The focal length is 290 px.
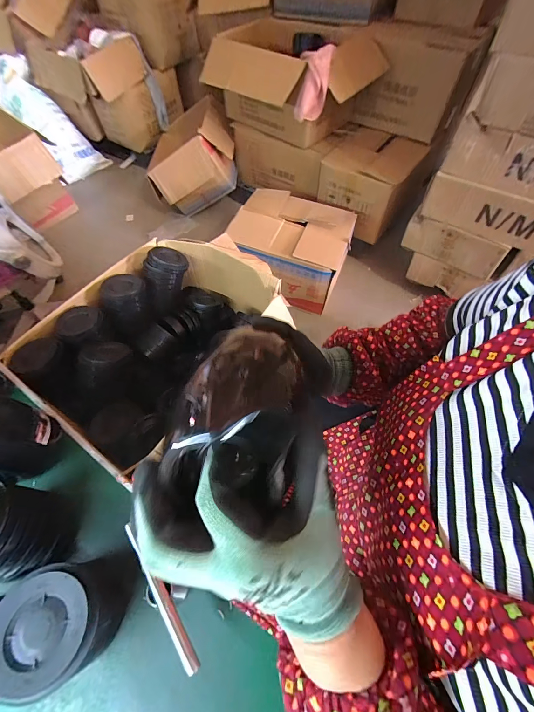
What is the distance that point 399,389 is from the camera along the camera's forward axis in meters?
0.34

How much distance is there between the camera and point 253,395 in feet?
1.09

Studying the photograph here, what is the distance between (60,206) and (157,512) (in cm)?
276.5

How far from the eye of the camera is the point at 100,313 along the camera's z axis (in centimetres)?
81.0

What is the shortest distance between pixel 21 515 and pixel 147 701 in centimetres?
32.1

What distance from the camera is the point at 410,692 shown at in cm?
17.5

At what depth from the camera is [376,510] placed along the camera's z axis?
0.29 meters

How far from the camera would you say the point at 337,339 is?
40.0 centimetres

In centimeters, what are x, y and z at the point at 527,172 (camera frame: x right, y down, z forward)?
(95.0, -66.8, 105.6)

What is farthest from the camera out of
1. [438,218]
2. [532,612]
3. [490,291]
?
[438,218]

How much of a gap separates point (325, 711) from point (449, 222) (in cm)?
161.1

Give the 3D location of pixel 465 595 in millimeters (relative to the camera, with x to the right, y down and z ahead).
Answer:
(125, 152, 183)

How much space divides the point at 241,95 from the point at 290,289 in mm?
1158

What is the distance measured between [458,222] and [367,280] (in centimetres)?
56.7

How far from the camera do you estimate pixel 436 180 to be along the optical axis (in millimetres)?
1227

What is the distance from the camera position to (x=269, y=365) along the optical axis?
34.3 cm

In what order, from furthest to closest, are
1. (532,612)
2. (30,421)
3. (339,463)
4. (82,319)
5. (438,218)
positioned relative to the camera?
(438,218) → (82,319) → (30,421) → (339,463) → (532,612)

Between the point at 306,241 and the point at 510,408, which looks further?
the point at 306,241

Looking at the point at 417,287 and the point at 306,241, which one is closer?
the point at 306,241

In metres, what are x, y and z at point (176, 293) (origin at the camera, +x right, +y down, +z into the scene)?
(-0.290, -0.201, 0.931)

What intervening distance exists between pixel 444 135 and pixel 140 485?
2305mm

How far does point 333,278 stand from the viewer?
1447 mm
